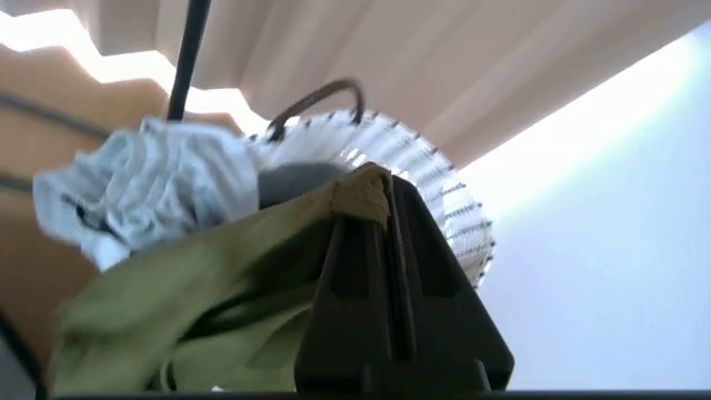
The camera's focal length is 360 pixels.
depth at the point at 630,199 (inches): 24.8
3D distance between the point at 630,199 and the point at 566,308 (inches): 8.8
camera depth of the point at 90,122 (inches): 27.7
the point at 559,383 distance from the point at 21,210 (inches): 39.2
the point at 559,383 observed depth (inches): 25.8
